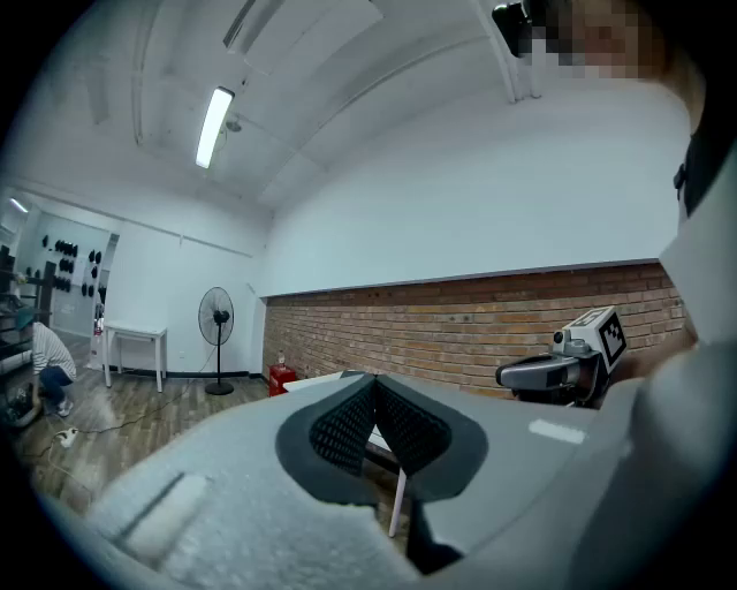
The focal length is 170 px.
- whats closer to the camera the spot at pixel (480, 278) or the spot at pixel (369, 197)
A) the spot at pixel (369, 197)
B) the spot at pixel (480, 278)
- B
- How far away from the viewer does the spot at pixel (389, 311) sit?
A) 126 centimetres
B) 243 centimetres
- A
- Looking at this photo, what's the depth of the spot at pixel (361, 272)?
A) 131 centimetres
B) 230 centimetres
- A
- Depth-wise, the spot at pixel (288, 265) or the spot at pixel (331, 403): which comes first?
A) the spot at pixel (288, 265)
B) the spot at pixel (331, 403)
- B
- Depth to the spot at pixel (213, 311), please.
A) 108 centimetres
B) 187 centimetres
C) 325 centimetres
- B
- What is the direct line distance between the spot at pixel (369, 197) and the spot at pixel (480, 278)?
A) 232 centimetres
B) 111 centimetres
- B
